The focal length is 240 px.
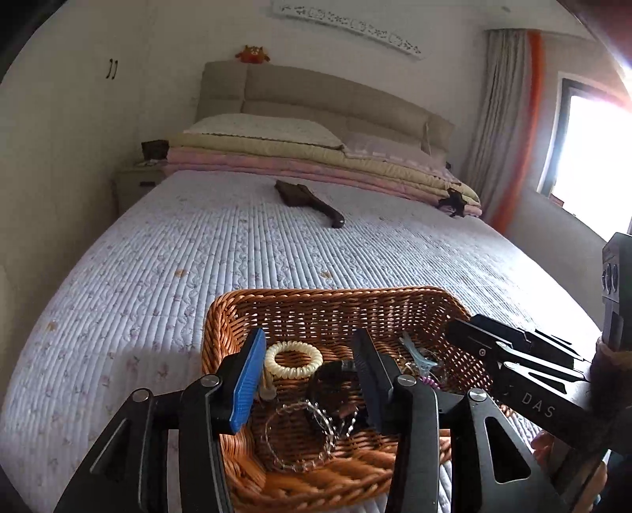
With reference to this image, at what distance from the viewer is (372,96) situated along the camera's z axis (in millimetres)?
1324

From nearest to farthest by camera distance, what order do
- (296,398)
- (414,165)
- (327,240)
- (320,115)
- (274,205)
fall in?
(296,398)
(327,240)
(274,205)
(414,165)
(320,115)

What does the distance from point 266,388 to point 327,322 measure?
97 mm

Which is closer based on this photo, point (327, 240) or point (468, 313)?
point (468, 313)

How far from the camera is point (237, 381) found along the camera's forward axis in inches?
3.13

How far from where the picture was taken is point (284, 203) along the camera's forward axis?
0.654 meters

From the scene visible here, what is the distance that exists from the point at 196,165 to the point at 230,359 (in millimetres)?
961

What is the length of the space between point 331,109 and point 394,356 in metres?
1.568

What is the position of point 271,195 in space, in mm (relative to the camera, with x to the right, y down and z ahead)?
(-117, -220, 694)

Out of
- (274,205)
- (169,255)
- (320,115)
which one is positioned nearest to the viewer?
(169,255)

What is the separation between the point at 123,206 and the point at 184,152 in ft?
2.658

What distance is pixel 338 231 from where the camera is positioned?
55.3cm

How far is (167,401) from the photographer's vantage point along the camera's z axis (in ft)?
0.217

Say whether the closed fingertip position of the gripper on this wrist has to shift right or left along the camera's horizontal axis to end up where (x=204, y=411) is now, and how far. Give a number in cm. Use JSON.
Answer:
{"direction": "left", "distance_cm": 3.3}

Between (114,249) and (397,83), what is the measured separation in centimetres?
200.8

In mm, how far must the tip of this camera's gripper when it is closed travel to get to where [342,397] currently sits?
85

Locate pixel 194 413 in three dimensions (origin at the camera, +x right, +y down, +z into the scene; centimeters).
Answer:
(-3.6, 4.5, 6.0)

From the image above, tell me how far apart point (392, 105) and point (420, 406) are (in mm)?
1871

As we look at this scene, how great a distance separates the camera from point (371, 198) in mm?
912

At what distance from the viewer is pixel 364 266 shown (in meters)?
0.437

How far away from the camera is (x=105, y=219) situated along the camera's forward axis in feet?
3.543

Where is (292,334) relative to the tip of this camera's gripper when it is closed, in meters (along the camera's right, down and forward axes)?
(-0.019, 0.032, 0.115)

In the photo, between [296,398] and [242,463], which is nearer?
[242,463]

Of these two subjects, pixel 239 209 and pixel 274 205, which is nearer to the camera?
pixel 239 209

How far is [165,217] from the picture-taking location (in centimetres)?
45.7

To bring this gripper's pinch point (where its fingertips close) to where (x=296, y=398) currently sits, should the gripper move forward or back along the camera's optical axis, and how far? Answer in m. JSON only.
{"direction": "forward", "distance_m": 0.060}

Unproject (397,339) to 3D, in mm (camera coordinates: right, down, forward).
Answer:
(105, 84, 274)
